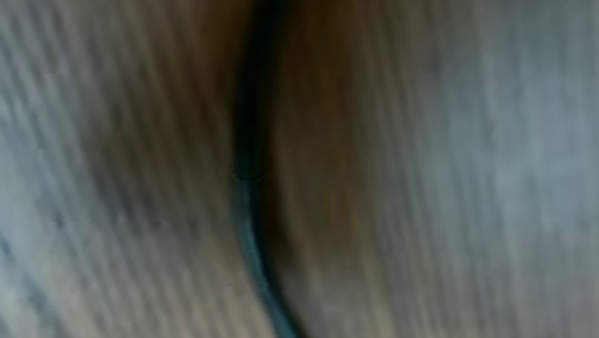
[request] I'd like the distance from the camera to the point at column 276, row 253.
[reply] 0.130 m
[request] What's the z-distance of the point at column 248, row 332 from the camera?
[reply] 0.136 m
[request] Depth reading at the point at column 491, row 130?
[reply] 0.124 m
